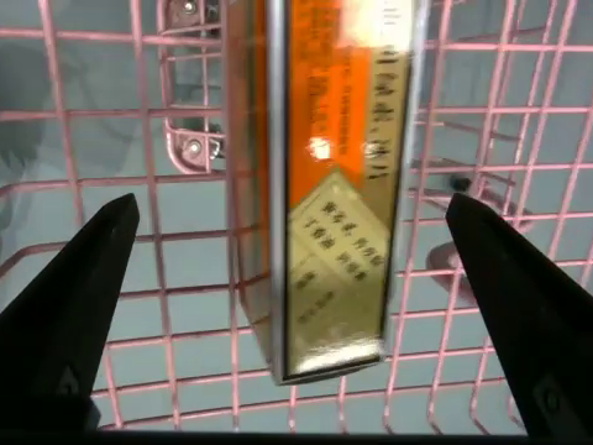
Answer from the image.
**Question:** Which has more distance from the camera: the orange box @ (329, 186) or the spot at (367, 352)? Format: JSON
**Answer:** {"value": "spot at (367, 352)"}

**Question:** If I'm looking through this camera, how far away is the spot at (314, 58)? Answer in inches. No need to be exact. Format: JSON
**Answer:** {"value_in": 3}

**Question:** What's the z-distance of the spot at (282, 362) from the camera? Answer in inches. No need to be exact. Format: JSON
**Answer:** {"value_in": 4}

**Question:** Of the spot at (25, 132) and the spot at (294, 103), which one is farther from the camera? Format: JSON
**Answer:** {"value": "spot at (25, 132)"}

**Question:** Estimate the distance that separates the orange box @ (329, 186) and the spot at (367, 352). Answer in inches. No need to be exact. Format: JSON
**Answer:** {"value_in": 2}

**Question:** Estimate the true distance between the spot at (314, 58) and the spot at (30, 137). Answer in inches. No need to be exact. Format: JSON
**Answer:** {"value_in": 29}

